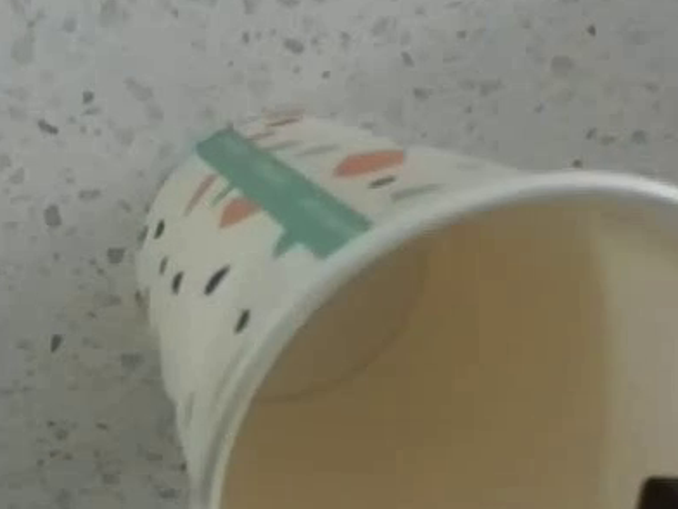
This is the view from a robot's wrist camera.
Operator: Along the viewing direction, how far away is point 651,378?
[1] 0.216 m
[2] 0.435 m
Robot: 1
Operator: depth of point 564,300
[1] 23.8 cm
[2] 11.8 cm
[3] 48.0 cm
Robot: 1
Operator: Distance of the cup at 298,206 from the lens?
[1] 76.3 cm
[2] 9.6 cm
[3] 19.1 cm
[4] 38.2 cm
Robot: 3
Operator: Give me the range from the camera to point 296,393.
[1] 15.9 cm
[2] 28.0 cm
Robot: 2
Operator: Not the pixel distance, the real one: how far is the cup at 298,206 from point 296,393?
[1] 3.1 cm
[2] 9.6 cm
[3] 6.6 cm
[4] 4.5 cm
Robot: 2
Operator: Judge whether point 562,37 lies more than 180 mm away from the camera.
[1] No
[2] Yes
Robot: 2
